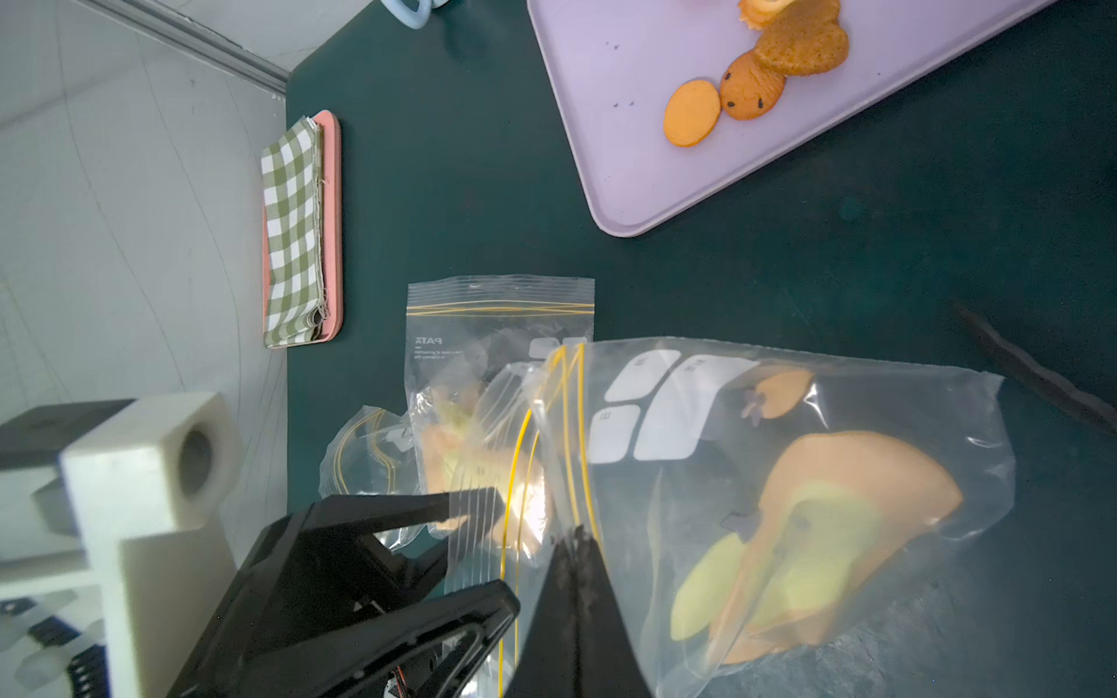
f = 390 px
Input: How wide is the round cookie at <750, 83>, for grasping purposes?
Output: approximately 4.2 centimeters
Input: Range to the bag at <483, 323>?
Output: approximately 35.1 centimeters
